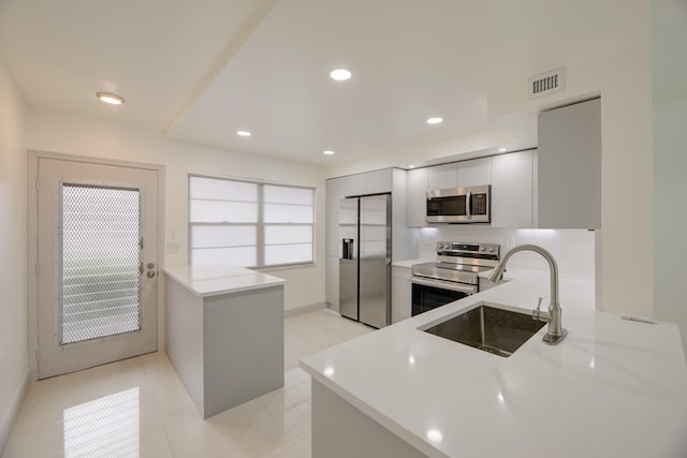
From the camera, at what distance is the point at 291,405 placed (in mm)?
2260

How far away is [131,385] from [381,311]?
2706mm

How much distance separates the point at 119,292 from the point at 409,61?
3.41 meters

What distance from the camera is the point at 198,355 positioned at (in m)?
2.18

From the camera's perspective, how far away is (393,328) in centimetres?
138

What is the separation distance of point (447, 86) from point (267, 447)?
8.97 ft

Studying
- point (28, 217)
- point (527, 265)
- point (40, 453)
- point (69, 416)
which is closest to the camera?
point (40, 453)

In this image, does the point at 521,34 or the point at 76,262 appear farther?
the point at 76,262

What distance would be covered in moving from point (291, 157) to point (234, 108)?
5.68 ft

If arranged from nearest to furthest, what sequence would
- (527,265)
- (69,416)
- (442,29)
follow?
(442,29) → (69,416) → (527,265)

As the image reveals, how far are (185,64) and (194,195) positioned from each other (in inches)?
76.9

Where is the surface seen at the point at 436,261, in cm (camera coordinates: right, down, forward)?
(125, 43, 389)

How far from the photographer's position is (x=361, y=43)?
5.25ft

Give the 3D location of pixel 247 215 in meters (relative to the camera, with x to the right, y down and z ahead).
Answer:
(-1.36, -0.20, 4.09)

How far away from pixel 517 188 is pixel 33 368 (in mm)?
4867

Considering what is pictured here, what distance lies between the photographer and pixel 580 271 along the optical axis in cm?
281

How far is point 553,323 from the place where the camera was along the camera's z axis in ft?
4.10

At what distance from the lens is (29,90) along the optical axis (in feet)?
7.43

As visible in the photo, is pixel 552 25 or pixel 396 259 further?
pixel 396 259

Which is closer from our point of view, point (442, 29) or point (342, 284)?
point (442, 29)

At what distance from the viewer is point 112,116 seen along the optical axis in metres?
2.79

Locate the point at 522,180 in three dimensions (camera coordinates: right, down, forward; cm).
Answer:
(183, -50, 297)

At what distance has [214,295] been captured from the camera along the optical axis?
2.10m
